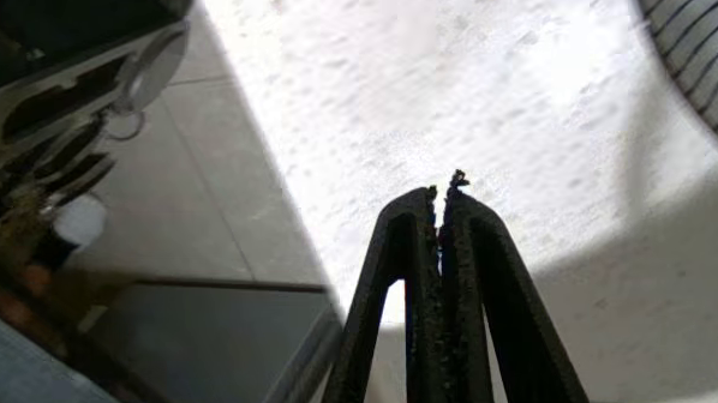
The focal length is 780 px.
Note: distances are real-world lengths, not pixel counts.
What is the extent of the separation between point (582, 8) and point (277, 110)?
0.111m

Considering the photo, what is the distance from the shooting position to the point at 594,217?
0.247m

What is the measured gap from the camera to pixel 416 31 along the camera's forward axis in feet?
0.765

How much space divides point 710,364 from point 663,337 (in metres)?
0.018

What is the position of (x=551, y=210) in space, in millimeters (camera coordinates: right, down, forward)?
(62, 3, 253)

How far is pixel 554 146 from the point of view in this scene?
0.238m

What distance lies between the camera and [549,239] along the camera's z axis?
0.260 meters

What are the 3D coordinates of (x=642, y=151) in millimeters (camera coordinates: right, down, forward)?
(82, -14, 228)

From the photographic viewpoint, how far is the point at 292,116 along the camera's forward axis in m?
0.275

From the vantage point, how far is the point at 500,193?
258mm

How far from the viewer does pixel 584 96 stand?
0.225m

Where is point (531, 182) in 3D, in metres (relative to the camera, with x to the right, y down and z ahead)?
(0.054, -0.006, 0.250)

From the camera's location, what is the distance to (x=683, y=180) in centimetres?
22.7

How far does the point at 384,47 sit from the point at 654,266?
0.364 feet

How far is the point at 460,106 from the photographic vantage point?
24.3 cm
